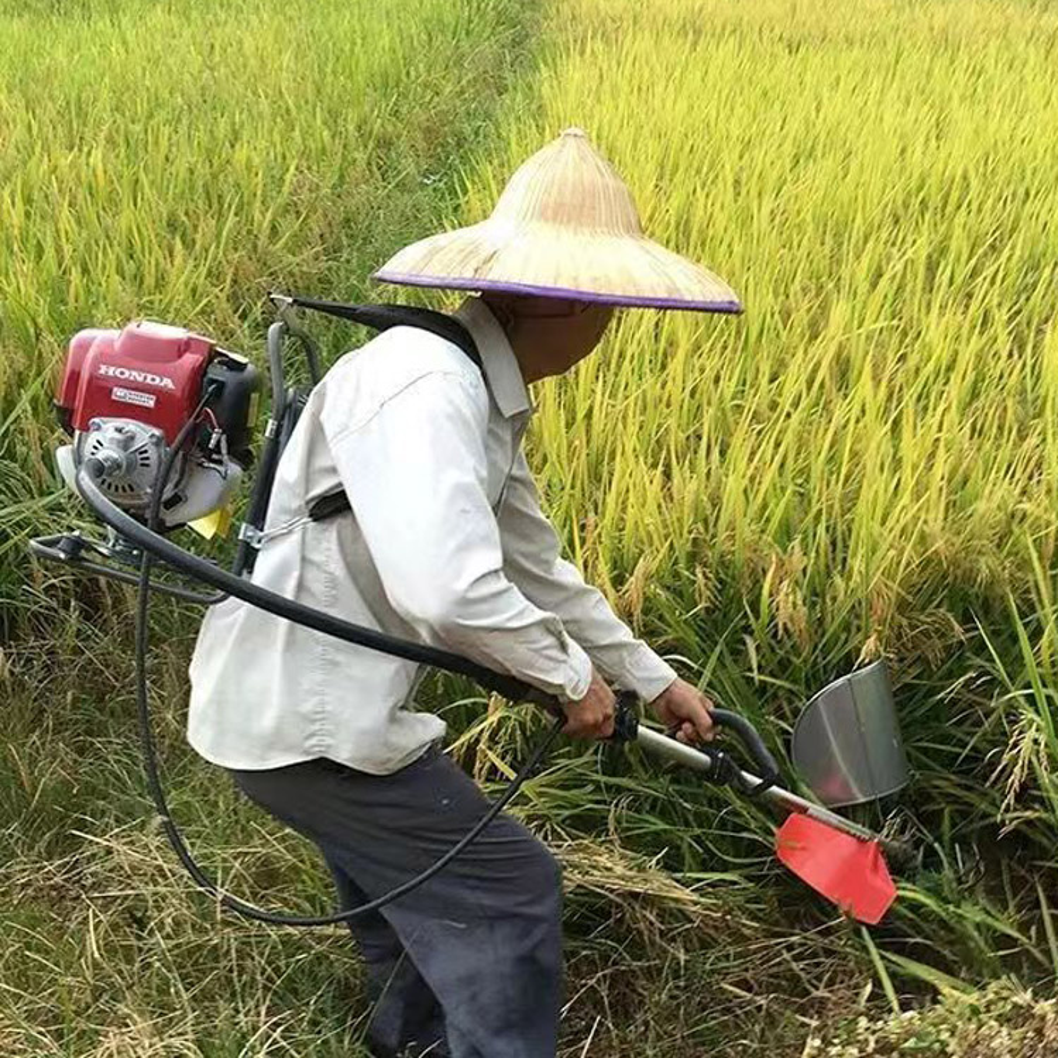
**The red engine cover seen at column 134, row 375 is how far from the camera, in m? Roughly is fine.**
Approximately 2.4 m.

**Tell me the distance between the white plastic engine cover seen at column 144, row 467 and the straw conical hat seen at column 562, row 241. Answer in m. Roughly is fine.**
Approximately 0.6 m.

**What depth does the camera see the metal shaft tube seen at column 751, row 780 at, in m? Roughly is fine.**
Approximately 2.8 m.

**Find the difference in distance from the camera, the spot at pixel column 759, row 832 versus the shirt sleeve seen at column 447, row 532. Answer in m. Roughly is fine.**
Approximately 0.8 m.

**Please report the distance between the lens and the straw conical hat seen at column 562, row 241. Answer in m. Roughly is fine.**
Approximately 2.4 m.

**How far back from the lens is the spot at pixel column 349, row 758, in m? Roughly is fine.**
Approximately 2.4 m.

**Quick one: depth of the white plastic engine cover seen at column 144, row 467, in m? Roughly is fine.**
Approximately 2.4 m.

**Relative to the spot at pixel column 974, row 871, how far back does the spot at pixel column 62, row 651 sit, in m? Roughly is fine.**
Approximately 0.6 m.

